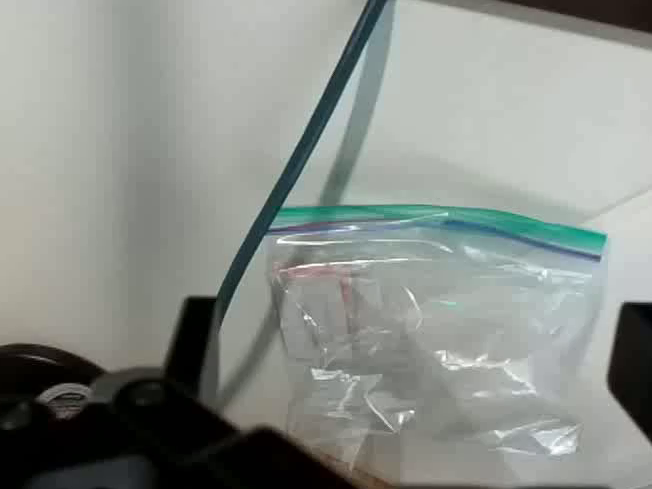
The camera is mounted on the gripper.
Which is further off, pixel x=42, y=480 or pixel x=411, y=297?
pixel x=411, y=297

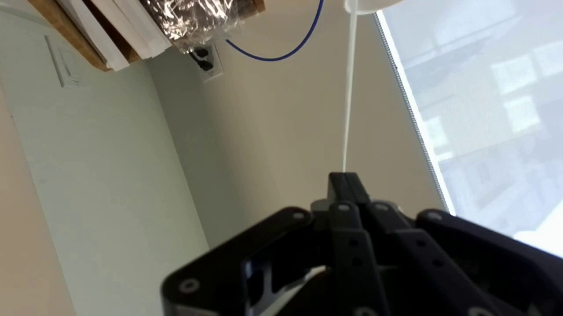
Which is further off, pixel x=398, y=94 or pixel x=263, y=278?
pixel x=398, y=94

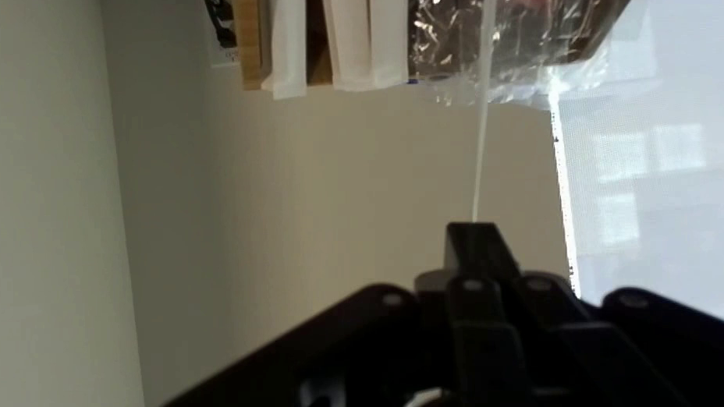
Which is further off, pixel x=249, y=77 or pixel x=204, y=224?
pixel x=204, y=224

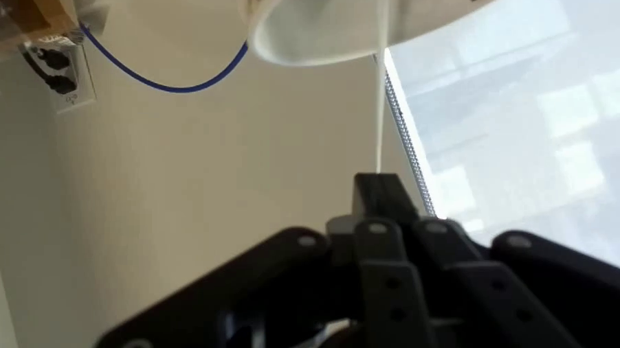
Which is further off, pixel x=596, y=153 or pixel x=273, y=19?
pixel x=596, y=153

